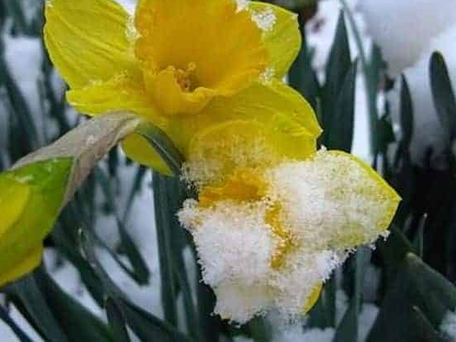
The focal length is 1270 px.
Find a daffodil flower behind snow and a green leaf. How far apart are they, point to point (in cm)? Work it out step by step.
Daffodil flower behind snow: at (180, 55), depth ≈ 32.0 cm
Green leaf: at (338, 92), depth ≈ 45.1 cm
Gap across the image ≈ 5.2 cm
Depth gap = 45.1 − 32.0 = 13.1 cm
Distance = √(gap across the image² + depth gap²) = √(5.2² + 13.1²) = 14.1 cm
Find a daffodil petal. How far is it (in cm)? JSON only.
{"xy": [253, 109], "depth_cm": 32.1}
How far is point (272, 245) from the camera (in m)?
0.28
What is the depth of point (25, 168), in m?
0.27
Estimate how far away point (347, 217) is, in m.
0.29
